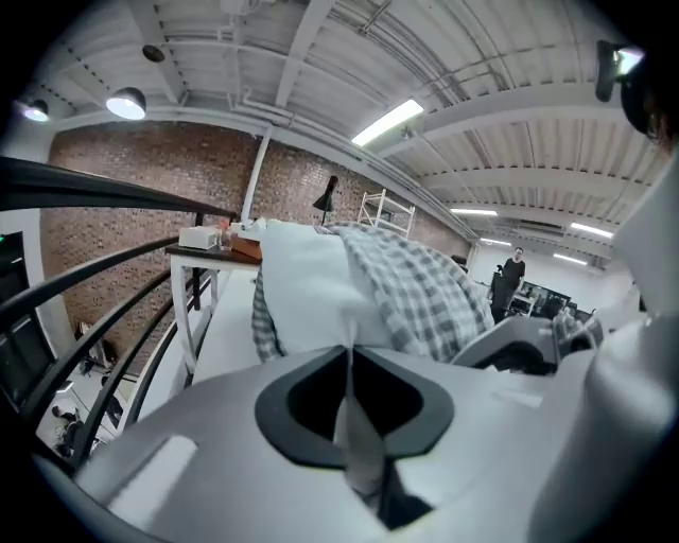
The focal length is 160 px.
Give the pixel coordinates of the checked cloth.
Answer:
[415, 297]

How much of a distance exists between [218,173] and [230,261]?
2544 mm

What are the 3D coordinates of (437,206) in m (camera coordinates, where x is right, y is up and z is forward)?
(2.644, 1.742, 4.029)

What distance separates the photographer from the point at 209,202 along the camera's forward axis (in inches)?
80.55

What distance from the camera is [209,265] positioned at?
0.580 metres

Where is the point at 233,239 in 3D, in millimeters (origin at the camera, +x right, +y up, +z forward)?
(-563, 146, 724)

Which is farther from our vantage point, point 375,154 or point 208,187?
point 375,154

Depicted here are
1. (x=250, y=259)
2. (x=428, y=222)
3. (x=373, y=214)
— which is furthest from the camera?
(x=428, y=222)

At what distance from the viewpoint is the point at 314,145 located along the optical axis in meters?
2.516

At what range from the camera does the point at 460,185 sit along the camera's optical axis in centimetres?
271.6

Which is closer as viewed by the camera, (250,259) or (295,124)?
(250,259)

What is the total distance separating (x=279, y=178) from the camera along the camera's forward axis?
2.460 m

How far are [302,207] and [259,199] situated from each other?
0.771 metres

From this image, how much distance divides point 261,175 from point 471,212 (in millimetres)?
4540

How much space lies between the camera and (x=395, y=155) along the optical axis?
2.931 m

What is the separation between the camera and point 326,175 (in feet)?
9.223

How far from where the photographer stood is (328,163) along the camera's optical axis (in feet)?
9.062

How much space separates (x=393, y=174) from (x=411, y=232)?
168.4 centimetres
